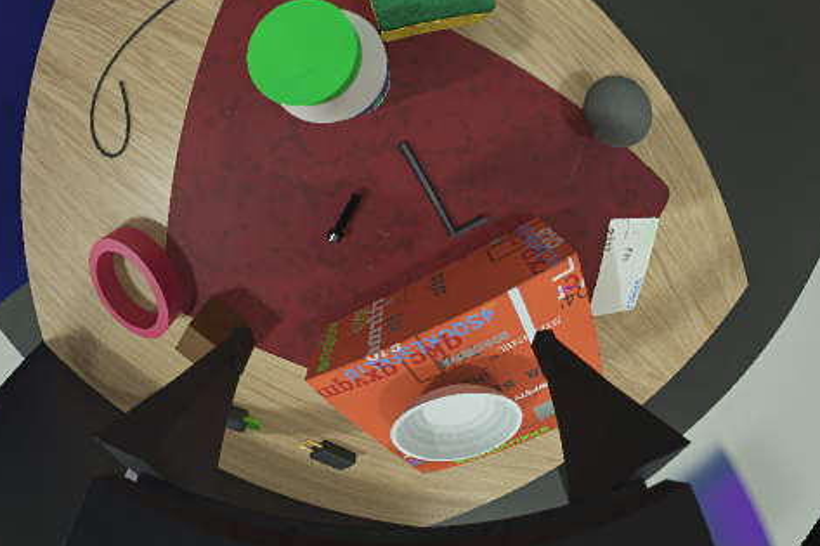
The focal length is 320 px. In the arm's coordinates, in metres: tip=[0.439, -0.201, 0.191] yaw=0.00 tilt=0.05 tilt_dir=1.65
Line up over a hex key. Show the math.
Hex key: pixel (436, 198)
Going straight down, the gripper lands at: (395, 229)
Error right in the image ≈ 0.024 m
Error up in the image ≈ 0.021 m
Image right, in the arm's axes = (cos(yaw), sin(yaw)) = (cos(0.00), sin(0.00)) = (1.000, 0.000)
Image up, in the arm's axes = (-sin(yaw), cos(yaw)) = (0.000, 1.000)
Move = error right × image right + error up × image up = 0.024 × (1.000, 0.000) + 0.021 × (0.000, 1.000) = (0.024, 0.021) m
New position = tip + move = (0.439, -0.201) + (0.024, 0.021) = (0.463, -0.180) m
Length of the move = √(0.024² + 0.021²) = 0.032 m
Lined up to begin with (within 0.02 m)? 0.032 ≥ 0.02, so no
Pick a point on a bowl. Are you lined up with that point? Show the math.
Bowl: pixel (456, 423)
Going straight down, the gripper lands at: (395, 229)
Error right in the image ≈ 0.045 m
Error up in the image ≈ -0.119 m
Image right, in the arm's axes = (cos(yaw), sin(yaw)) = (cos(0.00), sin(0.00)) = (1.000, 0.000)
Image up, in the arm's axes = (-sin(yaw), cos(yaw)) = (0.000, 1.000)
Move = error right × image right + error up × image up = 0.045 × (1.000, 0.000) + (-0.119) × (0.000, 1.000) = (0.045, -0.119) m
New position = tip + move = (0.439, -0.201) + (0.045, -0.119) = (0.484, -0.320) m
Length of the move = √(0.045² + (-0.119)²) = 0.127 m
Lined up (within 0.02 m)? 0.127 ≥ 0.02, so no
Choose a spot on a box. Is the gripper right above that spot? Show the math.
Box: pixel (460, 337)
Going straight down, the gripper lands at: (395, 229)
Error right in the image ≈ 0.036 m
Error up in the image ≈ -0.039 m
Image right, in the arm's axes = (cos(yaw), sin(yaw)) = (cos(0.00), sin(0.00)) = (1.000, 0.000)
Image up, in the arm's axes = (-sin(yaw), cos(yaw)) = (0.000, 1.000)
Move = error right × image right + error up × image up = 0.036 × (1.000, 0.000) + (-0.039) × (0.000, 1.000) = (0.036, -0.039) m
New position = tip + move = (0.439, -0.201) + (0.036, -0.039) = (0.475, -0.240) m
Length of the move = √(0.036² + (-0.039)²) = 0.053 m
Lined up (within 0.02 m)? 0.053 ≥ 0.02, so no
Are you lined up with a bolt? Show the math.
Bolt: pixel (344, 219)
Going straight down, the gripper lands at: (395, 229)
Error right in the image ≈ -0.030 m
Error up in the image ≈ 0.009 m
Image right, in the arm's axes = (cos(yaw), sin(yaw)) = (cos(0.00), sin(0.00)) = (1.000, 0.000)
Image up, in the arm's axes = (-sin(yaw), cos(yaw)) = (0.000, 1.000)
Move = error right × image right + error up × image up = -0.030 × (1.000, 0.000) + 0.009 × (0.000, 1.000) = (-0.030, 0.009) m
New position = tip + move = (0.439, -0.201) + (-0.030, 0.009) = (0.409, -0.192) m
Length of the move = √((-0.030)² + 0.009²) = 0.031 m
Lined up (within 0.02 m)? 0.031 ≥ 0.02, so no
